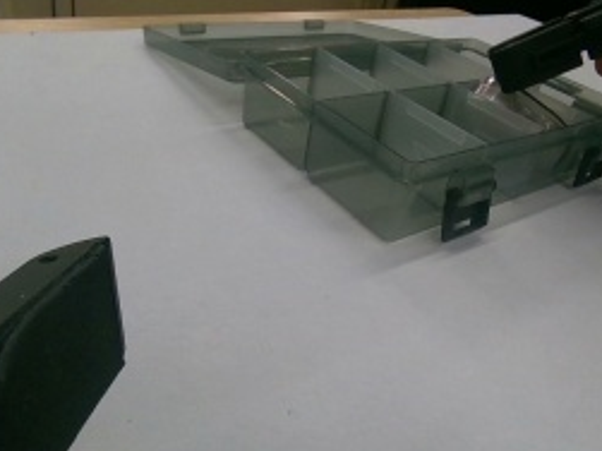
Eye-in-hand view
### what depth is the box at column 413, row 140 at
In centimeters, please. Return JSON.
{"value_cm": 25.8}

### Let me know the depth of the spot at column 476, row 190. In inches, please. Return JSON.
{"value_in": 8.7}

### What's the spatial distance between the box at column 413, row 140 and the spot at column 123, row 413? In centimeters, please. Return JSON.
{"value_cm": 18.2}

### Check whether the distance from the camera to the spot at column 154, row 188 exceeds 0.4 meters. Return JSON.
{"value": false}

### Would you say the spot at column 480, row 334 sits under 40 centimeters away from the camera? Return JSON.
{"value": true}

